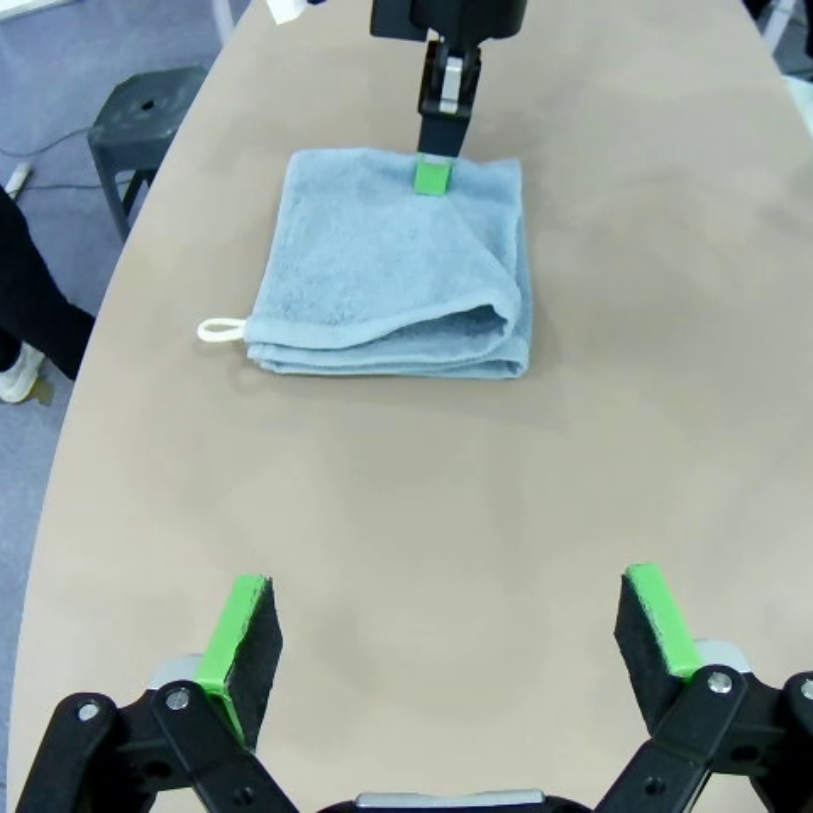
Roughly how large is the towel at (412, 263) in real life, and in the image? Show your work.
Actual size ≈ 17.1 cm
Edge pixels: (269, 260), (527, 266)
Size in the image = √((527 − 269)² + (266 − 260)²) = 258 px
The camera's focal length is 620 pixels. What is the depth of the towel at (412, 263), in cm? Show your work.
Depth = focal length × actual size / size in the image = 620 × 17.1 / 258 = 41.1 cm
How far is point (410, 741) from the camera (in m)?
0.292
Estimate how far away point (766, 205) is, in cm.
45.2
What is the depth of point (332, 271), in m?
0.386
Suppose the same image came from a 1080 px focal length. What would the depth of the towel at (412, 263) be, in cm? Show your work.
Depth = focal length × actual size / size in the image = 1080 × 17.1 / 258 = 71.6 cm
